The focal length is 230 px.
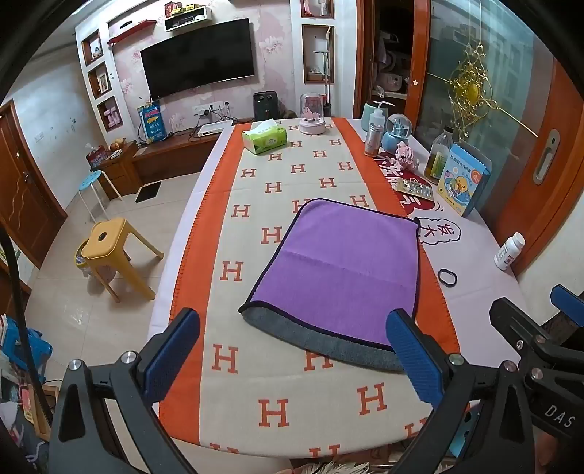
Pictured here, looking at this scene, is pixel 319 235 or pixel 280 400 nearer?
pixel 280 400

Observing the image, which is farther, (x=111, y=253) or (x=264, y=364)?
(x=111, y=253)

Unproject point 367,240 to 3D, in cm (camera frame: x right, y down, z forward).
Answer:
(16.1, -1.3, 45.7)

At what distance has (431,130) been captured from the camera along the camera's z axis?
0.74 meters

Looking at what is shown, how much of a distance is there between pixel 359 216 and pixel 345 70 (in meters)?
1.83

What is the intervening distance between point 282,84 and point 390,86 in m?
1.00

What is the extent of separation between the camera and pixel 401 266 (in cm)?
41.2

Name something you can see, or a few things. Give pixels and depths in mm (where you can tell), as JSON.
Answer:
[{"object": "purple towel", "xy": [339, 270], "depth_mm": 416}, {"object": "pill bottle", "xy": [509, 252]}, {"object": "yellow stool", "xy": [110, 252], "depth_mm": 893}, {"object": "tissue box", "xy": [265, 140], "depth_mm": 703}, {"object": "strip", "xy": [321, 343], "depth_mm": 325}, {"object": "black hair band", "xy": [447, 278]}]

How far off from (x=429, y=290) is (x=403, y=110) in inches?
70.75

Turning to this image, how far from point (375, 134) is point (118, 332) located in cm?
173.2

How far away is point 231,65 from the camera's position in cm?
150.6

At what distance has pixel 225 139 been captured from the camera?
83.7 cm

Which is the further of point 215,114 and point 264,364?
point 215,114

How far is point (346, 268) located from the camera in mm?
417

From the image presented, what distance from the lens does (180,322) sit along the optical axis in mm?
90

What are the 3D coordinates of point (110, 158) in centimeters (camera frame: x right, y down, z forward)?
(-181.8, -89.0, 159.2)

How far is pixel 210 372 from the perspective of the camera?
0.31m

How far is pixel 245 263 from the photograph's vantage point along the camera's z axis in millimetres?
444
